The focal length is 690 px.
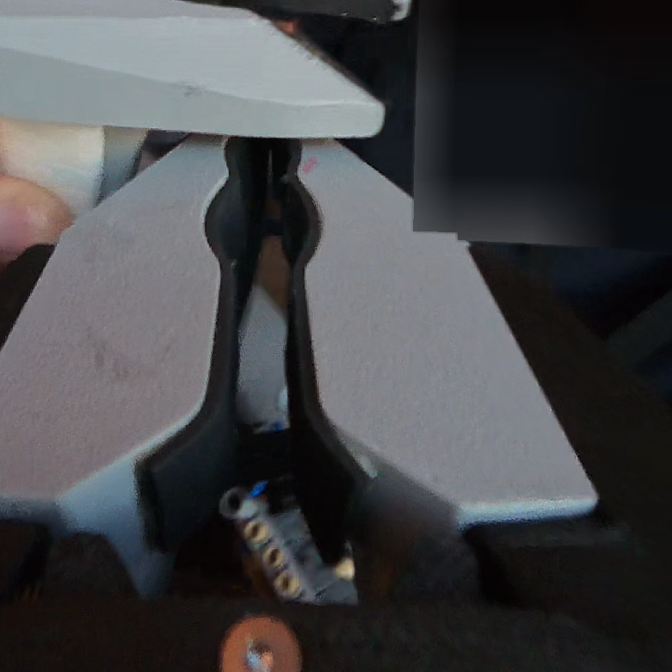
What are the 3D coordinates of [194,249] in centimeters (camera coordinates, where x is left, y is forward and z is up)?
(1.9, 9.3, 1.2)

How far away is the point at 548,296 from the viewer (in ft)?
0.300

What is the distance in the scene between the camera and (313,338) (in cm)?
8.3

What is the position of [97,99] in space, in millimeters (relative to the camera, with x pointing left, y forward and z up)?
(36, 97, 36)

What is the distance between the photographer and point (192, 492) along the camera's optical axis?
0.251 feet

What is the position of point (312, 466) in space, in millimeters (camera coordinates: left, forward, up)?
(3, 79, -13)

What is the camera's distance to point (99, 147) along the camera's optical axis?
0.371 feet

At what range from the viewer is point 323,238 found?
9.7 cm

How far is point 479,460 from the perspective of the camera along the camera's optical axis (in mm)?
74

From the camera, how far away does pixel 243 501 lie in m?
0.211

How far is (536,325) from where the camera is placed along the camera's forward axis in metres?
0.087

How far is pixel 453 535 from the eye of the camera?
0.070 metres
